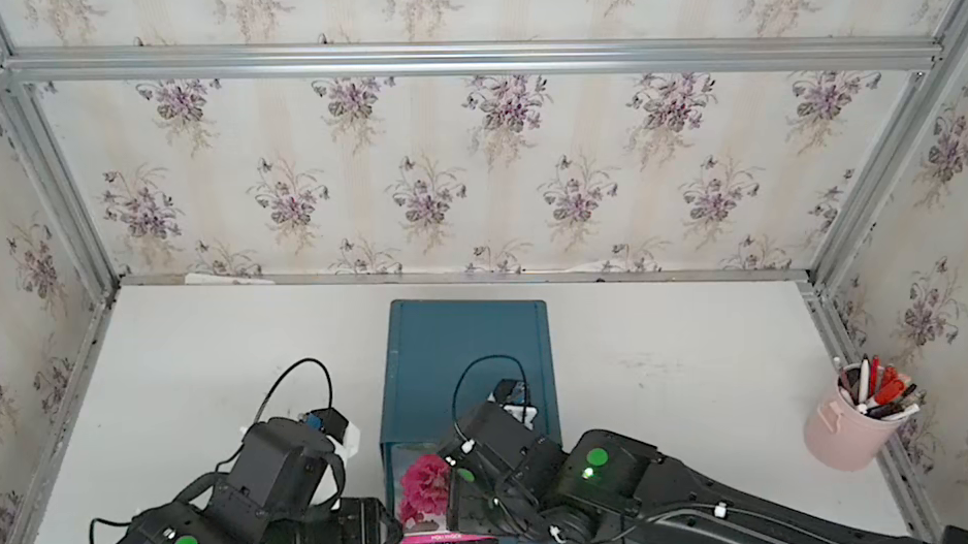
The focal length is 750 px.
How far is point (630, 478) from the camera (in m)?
0.545
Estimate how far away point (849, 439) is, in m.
0.949
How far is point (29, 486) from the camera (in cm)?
103.2
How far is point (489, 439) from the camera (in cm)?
58.0
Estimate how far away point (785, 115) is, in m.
1.063
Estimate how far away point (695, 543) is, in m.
0.496
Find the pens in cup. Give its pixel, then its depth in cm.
(877, 392), 96.8 cm
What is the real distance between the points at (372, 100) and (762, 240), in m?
0.671
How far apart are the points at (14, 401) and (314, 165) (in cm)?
52.2
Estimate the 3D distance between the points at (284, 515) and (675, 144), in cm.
82.4
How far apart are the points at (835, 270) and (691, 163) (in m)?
0.330
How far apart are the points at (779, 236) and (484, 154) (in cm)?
51.5
